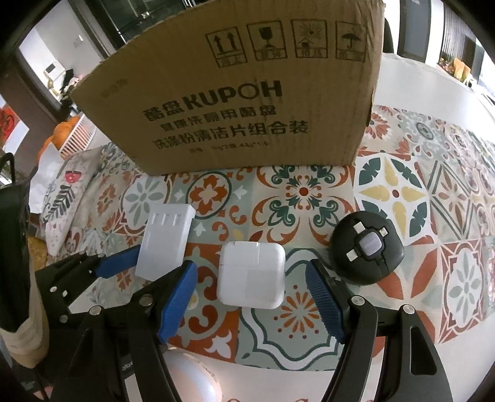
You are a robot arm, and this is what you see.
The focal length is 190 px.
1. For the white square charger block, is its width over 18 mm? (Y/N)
Y
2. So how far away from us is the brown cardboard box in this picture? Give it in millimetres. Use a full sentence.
The estimated depth of the brown cardboard box from the camera is 109 mm.
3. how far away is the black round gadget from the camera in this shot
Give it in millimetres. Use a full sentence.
The camera sees the black round gadget at a depth of 106 mm.
